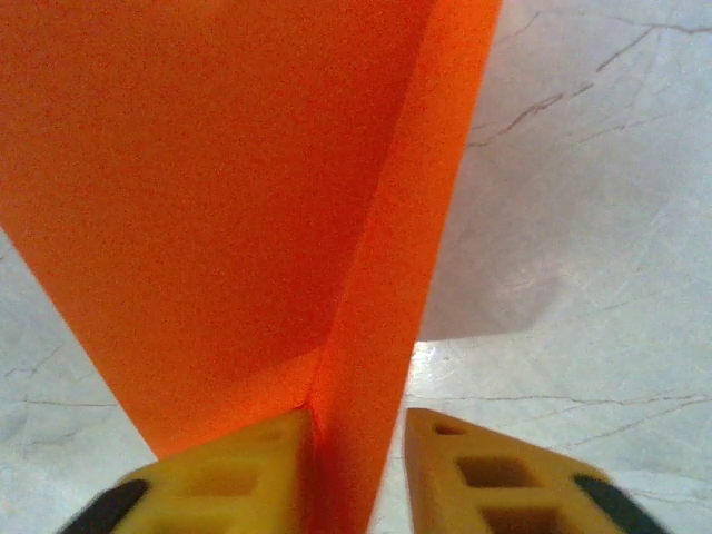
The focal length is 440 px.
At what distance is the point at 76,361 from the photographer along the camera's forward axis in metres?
0.125

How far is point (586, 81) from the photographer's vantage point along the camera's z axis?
0.079m

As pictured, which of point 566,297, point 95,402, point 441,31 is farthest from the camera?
point 95,402

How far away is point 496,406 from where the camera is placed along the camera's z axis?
114 millimetres

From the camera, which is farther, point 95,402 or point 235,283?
point 95,402

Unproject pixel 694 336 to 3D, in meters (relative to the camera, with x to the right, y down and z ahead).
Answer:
(0.079, 0.016, 0.099)

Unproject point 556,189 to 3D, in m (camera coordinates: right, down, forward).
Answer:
(0.042, -0.016, 0.088)

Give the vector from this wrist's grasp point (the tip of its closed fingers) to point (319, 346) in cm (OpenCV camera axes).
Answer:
(-0.9, -1.7, 0.7)

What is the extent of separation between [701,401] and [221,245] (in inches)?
4.72

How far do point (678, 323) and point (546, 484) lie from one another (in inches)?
2.47

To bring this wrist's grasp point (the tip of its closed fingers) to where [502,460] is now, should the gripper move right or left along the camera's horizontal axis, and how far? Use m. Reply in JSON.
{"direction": "right", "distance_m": 0.023}

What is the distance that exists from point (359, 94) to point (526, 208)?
0.041 metres

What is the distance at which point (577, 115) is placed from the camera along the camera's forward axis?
82 mm

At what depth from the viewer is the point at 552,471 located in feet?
0.210

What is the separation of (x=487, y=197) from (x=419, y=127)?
0.022 meters

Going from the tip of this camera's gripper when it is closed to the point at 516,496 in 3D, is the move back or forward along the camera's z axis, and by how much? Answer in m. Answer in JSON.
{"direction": "back", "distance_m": 0.034}

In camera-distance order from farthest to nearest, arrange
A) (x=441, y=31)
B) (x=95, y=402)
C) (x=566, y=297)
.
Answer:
(x=95, y=402)
(x=566, y=297)
(x=441, y=31)

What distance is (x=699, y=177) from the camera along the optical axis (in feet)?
0.277

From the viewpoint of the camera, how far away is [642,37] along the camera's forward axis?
0.248ft

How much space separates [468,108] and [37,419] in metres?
0.155

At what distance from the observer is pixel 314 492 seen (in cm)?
8.2

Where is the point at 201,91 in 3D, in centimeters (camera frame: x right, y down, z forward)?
(-2.8, -3.3, 8.1)

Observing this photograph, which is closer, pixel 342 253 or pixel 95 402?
pixel 342 253

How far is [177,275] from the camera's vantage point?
0.091 meters

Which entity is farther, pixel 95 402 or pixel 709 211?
pixel 95 402

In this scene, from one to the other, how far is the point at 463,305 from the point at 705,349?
5.7 cm

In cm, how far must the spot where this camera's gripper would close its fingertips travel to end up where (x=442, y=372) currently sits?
3.0
